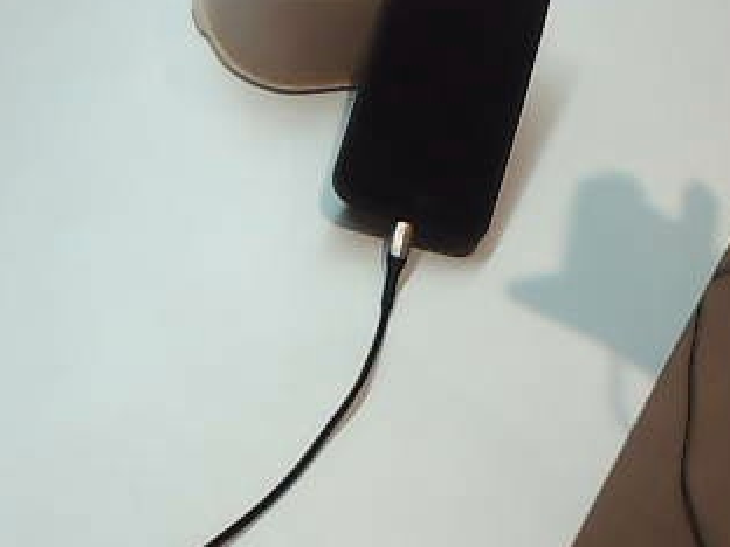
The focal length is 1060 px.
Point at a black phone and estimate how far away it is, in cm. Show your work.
Pixel: (450, 61)
Opposite edges: (366, 63), (519, 106)
Apparent span = √((519 - 366)² + (106 - 63)²) = 159 px
Actual span ≈ 8.0 cm
Depth = focal length × actual span / apparent span = 1060 × 8.0 / 159 = 53.3 cm
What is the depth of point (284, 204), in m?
0.518
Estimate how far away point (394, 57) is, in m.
0.516
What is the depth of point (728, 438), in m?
1.414
